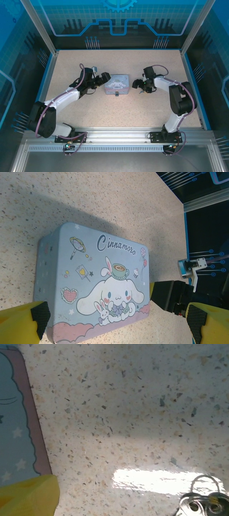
In the wrist camera's image, what's the vertical gap between the key @ (x=193, y=513) and the gripper's pointing direction (mm)? Answer: 23 millimeters down in the tool frame.
Determine the left-right offset of the key @ (x=193, y=513) from the fingertips. In mm, please. Answer: It comes to 26 millimeters to the right.
